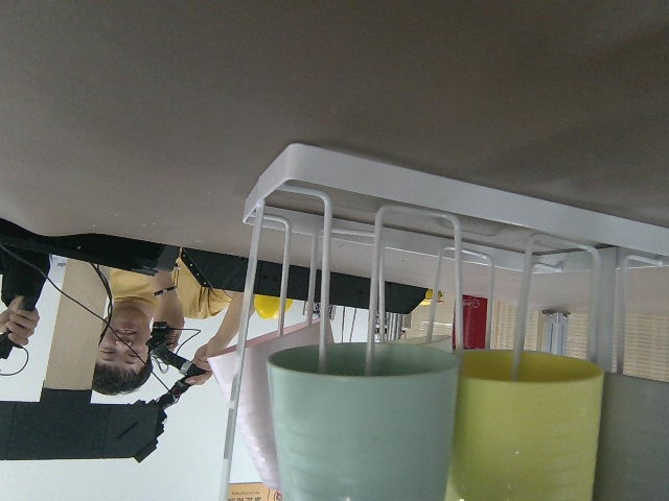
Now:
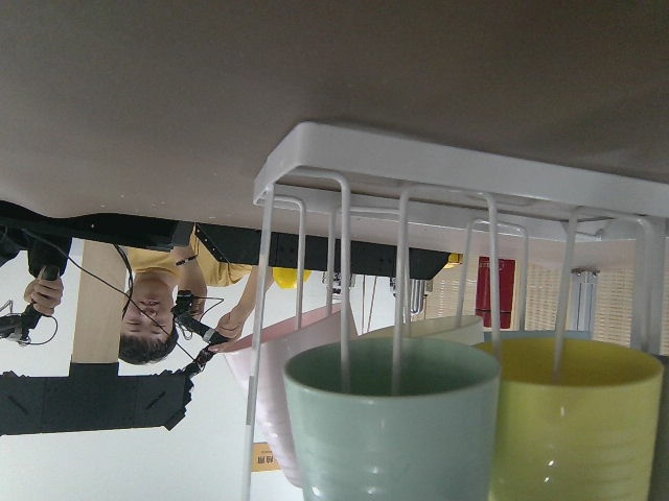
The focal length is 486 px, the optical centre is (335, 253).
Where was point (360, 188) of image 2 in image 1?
[342, 212]
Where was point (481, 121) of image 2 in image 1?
[445, 147]
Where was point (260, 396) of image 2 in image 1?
[242, 398]
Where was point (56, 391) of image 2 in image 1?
[25, 417]
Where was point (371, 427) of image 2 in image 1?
[344, 403]
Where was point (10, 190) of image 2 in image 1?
[7, 204]
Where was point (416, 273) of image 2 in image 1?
[394, 307]
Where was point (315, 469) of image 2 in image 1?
[292, 446]
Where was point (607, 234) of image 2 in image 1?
[566, 265]
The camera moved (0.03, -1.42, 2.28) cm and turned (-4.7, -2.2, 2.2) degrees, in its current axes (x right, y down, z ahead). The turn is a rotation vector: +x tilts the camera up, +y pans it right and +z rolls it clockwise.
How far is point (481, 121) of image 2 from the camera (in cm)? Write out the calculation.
Same point in image 1: (445, 147)
Lens distortion: small
Without the rotation = (445, 147) rotated by (4.7, 2.2, -2.2) degrees = (462, 98)
Disparity in y = 98 − 121 = -23 px
Pixels from centre = 98 − 253 = -155 px
Depth = (focal length × move down − pixels from centre × move ahead) ÷ disparity = (486 × (-1.42) − (-155) × 2.28) ÷ (-23) = (-690.12 − (-353.4)) ÷ (-23) = -336.72 ÷ (-23) = 14.6 cm
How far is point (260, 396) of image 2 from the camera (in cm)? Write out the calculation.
Same point in image 1: (242, 398)
Lens distortion: small
Without the rotation = (242, 398) rotated by (4.7, 2.2, -2.2) degrees = (268, 358)
Disparity in y = 358 − 396 = -38 px
Pixels from centre = 358 − 253 = 105 px
Depth = (focal length × move down − pixels from centre × move ahead) ÷ disparity = (486 × (-1.42) − 105 × 2.28) ÷ (-38) = (-690.12 − 239.4) ÷ (-38) = -929.52 ÷ (-38) = 24.5 cm
